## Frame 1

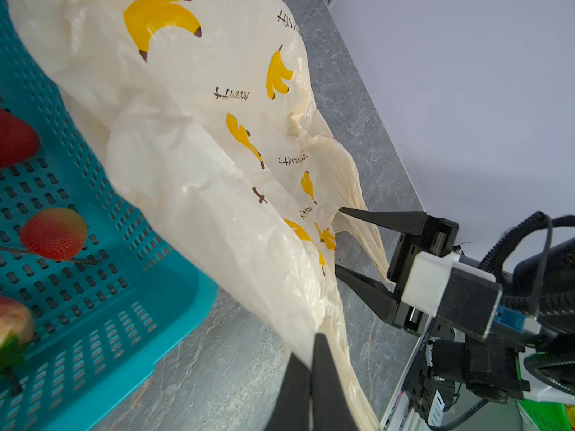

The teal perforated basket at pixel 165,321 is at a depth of seventeen centimetres.
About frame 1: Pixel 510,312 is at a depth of thirteen centimetres.
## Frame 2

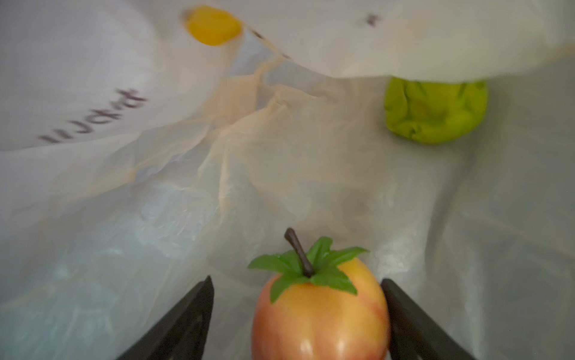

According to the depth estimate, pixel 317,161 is nineteen centimetres from the camera.
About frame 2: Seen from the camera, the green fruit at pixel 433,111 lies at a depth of thirteen centimetres.
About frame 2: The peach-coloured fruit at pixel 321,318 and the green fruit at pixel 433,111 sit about thirteen centimetres from each other.
